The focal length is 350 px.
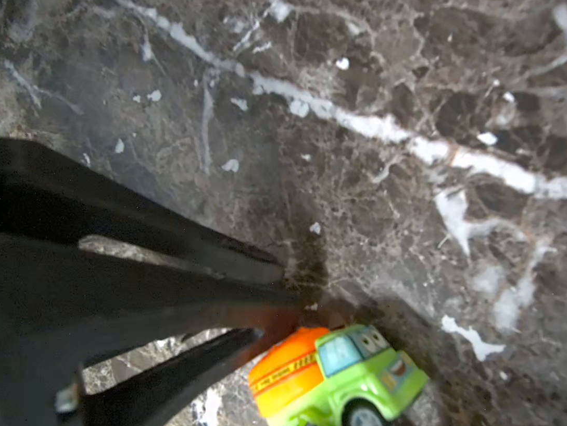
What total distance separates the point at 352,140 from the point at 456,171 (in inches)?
1.45

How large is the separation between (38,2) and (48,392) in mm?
230

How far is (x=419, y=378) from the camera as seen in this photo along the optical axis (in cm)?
9.4

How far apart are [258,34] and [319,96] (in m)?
0.04

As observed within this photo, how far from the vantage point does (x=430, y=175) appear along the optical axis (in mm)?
107

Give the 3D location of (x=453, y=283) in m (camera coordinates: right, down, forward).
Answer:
(0.053, 0.020, 0.100)

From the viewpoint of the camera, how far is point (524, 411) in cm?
8.6

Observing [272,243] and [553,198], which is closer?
[553,198]

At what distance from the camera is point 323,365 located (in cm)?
9.5

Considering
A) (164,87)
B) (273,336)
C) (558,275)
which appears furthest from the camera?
(164,87)

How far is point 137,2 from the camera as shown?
0.19 metres

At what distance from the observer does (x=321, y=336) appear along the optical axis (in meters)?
0.10

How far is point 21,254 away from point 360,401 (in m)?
0.08

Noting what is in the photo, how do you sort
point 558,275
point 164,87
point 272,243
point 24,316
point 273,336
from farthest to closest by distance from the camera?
1. point 164,87
2. point 272,243
3. point 273,336
4. point 558,275
5. point 24,316

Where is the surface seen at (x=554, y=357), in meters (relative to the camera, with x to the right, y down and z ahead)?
(0.075, 0.037, 0.084)

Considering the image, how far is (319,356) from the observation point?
0.10 m

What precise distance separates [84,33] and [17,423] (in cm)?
18.9

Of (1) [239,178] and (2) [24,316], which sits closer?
(2) [24,316]

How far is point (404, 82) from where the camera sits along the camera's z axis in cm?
11.3

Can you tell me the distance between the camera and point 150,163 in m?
0.18

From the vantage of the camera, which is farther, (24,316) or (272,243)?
(272,243)

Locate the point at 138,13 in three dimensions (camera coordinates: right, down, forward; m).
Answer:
(-0.064, -0.084, 0.186)

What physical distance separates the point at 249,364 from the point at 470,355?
0.08 meters
